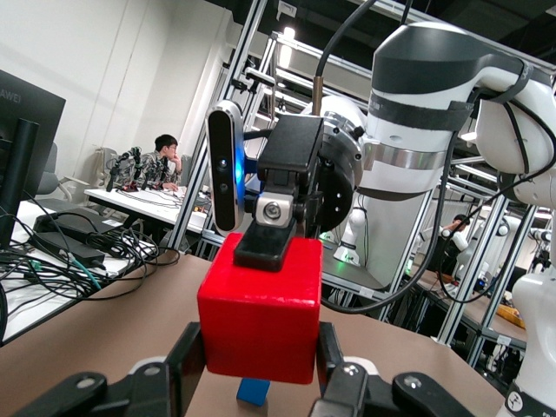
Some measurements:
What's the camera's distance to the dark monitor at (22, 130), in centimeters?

75.0 centimeters from the camera.

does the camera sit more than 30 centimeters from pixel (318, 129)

No.

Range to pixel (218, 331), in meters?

Roughly 0.142 meters from the viewpoint.

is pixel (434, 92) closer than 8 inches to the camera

No.

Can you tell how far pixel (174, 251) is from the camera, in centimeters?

Somewhere near 129.4 centimeters.

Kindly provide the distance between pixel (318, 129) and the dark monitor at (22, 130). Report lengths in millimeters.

About 829 millimeters, straight-line.

